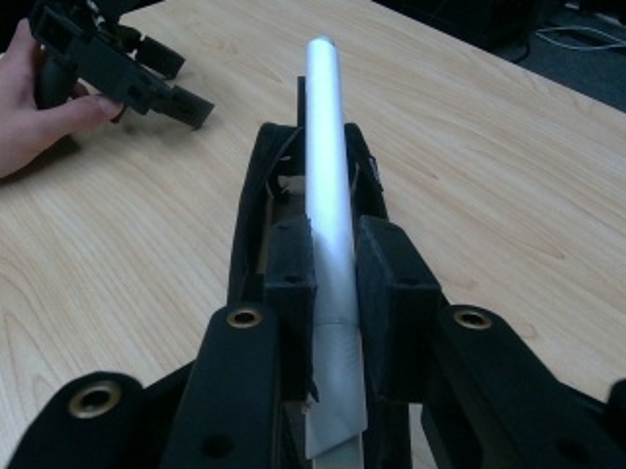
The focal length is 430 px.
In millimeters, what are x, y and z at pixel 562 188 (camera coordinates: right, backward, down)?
(182, -320, -34)

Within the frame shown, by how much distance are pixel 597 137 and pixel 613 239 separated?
0.113m

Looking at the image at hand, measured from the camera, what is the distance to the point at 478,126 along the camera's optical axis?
365 millimetres

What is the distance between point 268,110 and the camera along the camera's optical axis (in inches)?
14.64

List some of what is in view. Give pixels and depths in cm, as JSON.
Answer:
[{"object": "white tube", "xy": [327, 176], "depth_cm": 14.0}]

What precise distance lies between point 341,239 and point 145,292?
17.5 centimetres

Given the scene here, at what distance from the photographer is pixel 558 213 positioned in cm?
30.4

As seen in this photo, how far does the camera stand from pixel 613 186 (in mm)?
324

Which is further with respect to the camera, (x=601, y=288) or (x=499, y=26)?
(x=499, y=26)

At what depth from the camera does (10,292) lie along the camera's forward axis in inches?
9.76

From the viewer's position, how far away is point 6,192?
30.1cm

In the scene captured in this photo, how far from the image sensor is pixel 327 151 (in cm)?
15.1

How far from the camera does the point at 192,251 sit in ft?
0.895

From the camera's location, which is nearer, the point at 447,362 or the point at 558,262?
the point at 447,362

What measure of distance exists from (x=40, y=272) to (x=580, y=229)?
1.163 ft

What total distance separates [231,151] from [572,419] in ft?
1.022

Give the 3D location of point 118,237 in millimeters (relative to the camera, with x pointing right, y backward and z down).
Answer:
(-130, -277, 2)

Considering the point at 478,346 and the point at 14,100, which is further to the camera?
the point at 14,100
